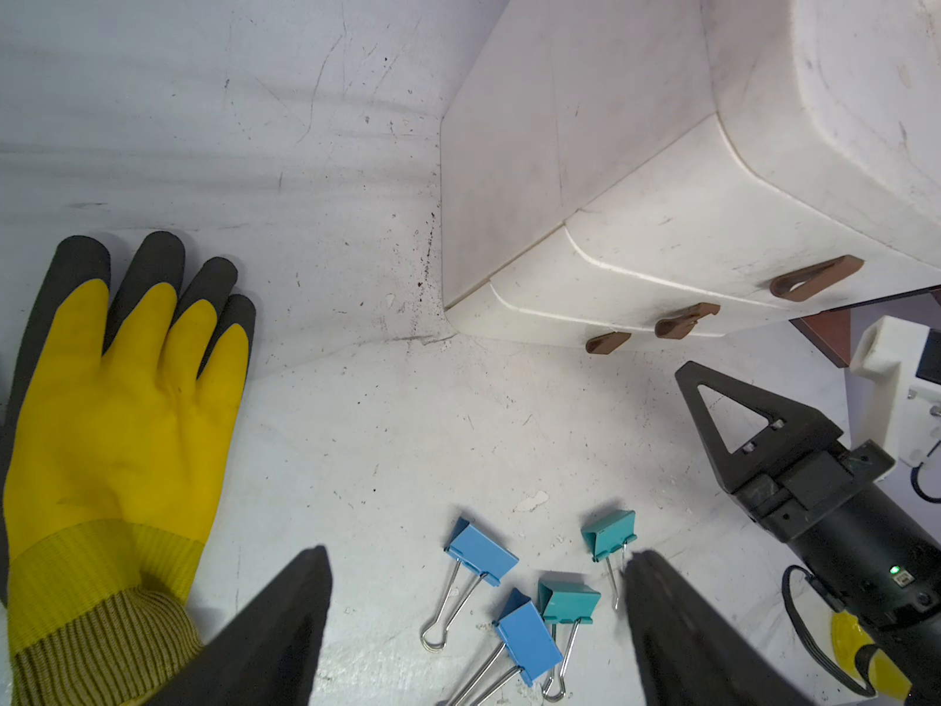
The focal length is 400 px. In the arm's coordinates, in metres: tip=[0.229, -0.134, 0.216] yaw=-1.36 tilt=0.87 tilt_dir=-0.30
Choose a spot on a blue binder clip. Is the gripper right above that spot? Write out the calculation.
Blue binder clip: at (476, 552)
Where the gripper would land: (336, 501)
Offset right in the image ≈ 0.099 m
Offset up in the image ≈ -0.038 m
Image right, in the arm's axes = (cos(yaw), sin(yaw)) = (cos(-1.36), sin(-1.36)) = (0.209, -0.978)
Image up, in the arm's axes = (-sin(yaw), cos(yaw)) = (0.978, 0.209)
Move = offset right × image right + offset up × image up = 0.099 × (0.209, -0.978) + (-0.038) × (0.978, 0.209) = (-0.016, -0.105) m
New position = tip + move = (0.229, -0.134) + (-0.016, -0.105) = (0.213, -0.239) m
Distance to move = √((-0.016)² + (-0.105)²) = 0.106 m
Lined up (within 0.02 m)? 0.106 ≥ 0.02, so no
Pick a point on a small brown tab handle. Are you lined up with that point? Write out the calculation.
Small brown tab handle: at (797, 285)
Where the gripper would land: (336, 501)
Offset right in the image ≈ 0.197 m
Offset up in the image ≈ 0.110 m
Image right, in the arm's axes = (cos(yaw), sin(yaw)) = (cos(-1.36), sin(-1.36)) = (0.209, -0.978)
Image up, in the arm's axes = (-sin(yaw), cos(yaw)) = (0.978, 0.209)
Move = offset right × image right + offset up × image up = 0.197 × (0.209, -0.978) + 0.110 × (0.978, 0.209) = (0.149, -0.170) m
New position = tip + move = (0.229, -0.134) + (0.149, -0.170) = (0.378, -0.304) m
Distance to move = √(0.149² + (-0.170)²) = 0.226 m
Lined up (within 0.02 m)? 0.226 ≥ 0.02, so no
